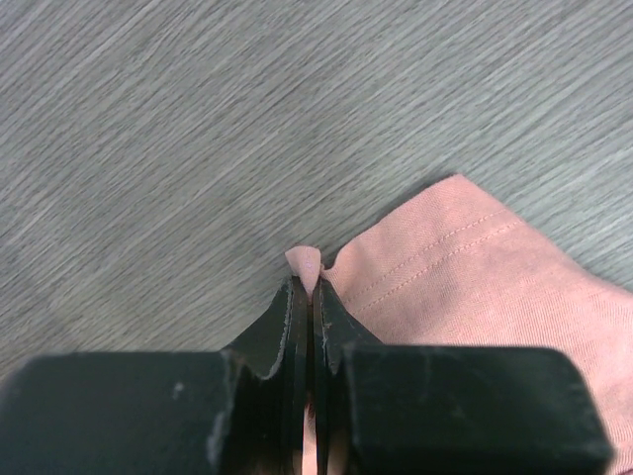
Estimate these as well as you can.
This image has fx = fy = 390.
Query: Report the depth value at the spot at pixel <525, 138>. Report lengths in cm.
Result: 13.7 cm
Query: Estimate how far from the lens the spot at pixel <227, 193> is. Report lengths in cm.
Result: 15.6 cm
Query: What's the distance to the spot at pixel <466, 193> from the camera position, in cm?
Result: 14.1 cm
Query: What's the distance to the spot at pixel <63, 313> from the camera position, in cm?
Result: 17.5 cm
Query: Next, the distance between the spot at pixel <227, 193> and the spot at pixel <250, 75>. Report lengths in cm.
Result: 4.6 cm
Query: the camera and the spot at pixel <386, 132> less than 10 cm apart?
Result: no
